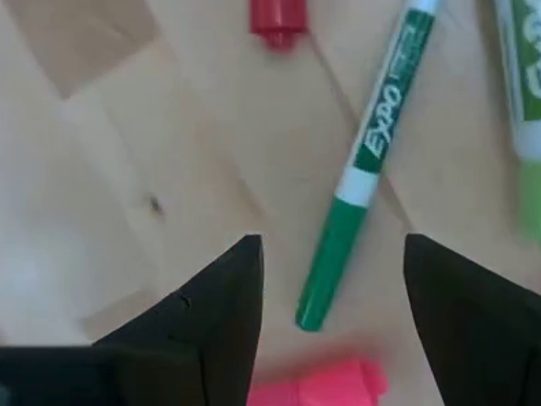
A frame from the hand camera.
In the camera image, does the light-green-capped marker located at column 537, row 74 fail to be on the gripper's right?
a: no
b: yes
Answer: a
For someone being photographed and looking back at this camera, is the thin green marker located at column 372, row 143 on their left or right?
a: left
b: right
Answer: a
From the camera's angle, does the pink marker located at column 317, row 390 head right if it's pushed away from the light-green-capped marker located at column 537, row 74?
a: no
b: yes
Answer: a
